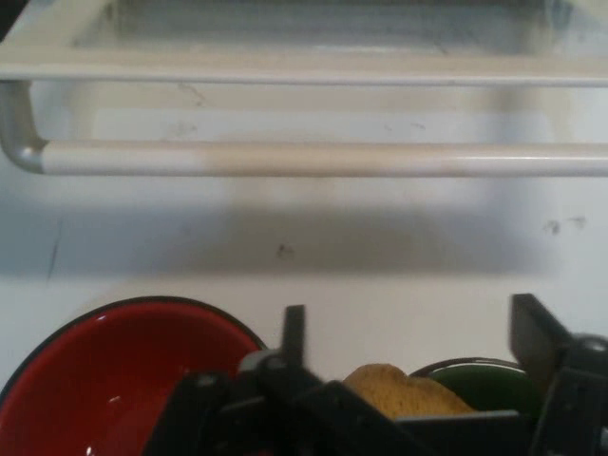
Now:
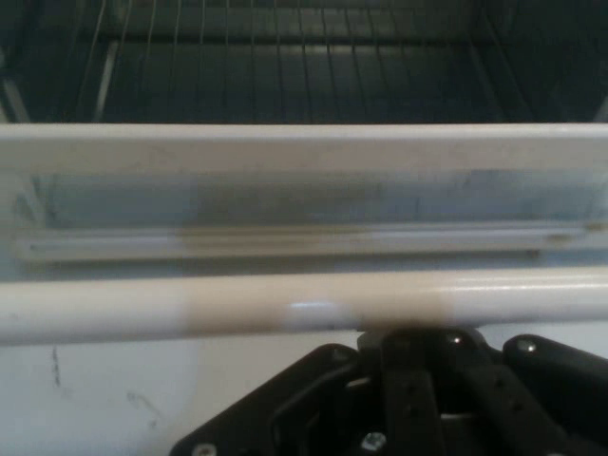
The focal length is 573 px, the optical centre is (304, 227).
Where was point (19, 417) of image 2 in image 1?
[96, 92]
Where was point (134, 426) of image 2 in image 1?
[184, 103]
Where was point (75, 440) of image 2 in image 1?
[140, 109]
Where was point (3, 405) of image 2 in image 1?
[82, 84]
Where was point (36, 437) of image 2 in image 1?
[110, 105]
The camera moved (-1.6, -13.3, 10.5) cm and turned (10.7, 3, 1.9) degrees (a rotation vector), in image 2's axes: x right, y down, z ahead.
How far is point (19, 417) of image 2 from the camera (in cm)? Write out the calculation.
Match in image 1: (96, 92)
Lens distortion: small
Corrected for the turn = (96, 92) rotated by (-10.7, -3, -1.9) degrees = (64, 207)
Disparity in y = 207 - 417 = -210 px
Pixels from centre = 207 - 227 = -20 px
Depth = (focal length · move down - pixels from centre · move ahead) / disparity = (573 · (-13.3) - (-20) · 10.5) / (-210) = (-7620.9 - (-210)) / (-210) = -7410.9 / (-210) = 35.3 cm
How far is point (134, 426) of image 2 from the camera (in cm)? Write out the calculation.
Match in image 1: (184, 103)
Lens distortion: small
Corrected for the turn = (184, 103) rotated by (-10.7, -3, -1.9) degrees = (153, 216)
Disparity in y = 216 - 426 = -210 px
Pixels from centre = 216 - 227 = -11 px
Depth = (focal length · move down - pixels from centre · move ahead) / disparity = (573 · (-13.3) - (-11) · 10.5) / (-210) = (-7620.9 - (-115.5)) / (-210) = -7505.4 / (-210) = 35.7 cm
